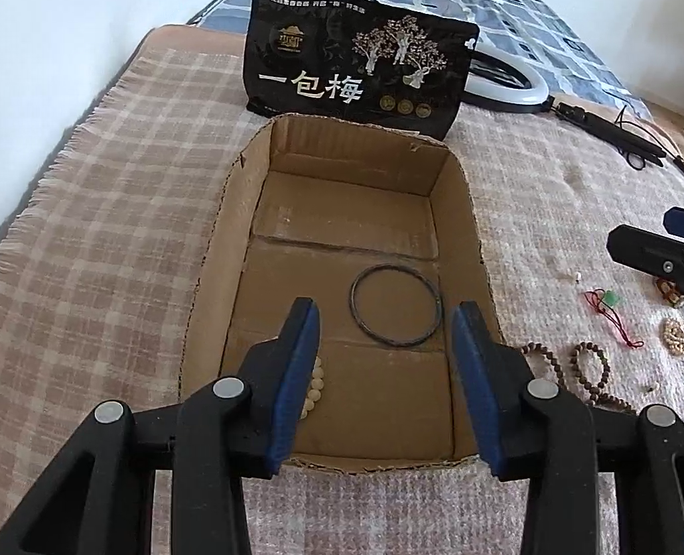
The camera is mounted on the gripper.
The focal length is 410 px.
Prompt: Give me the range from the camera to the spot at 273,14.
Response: About 34.3 cm.

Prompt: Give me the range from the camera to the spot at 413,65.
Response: About 37.7 cm.

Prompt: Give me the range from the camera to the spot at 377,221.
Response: About 35.2 cm.

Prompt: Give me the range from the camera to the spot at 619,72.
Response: About 151.0 cm.

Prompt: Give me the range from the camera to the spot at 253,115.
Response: About 42.5 cm.

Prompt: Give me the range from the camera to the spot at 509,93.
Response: About 49.6 cm.

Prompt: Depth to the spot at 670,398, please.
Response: About 28.1 cm.

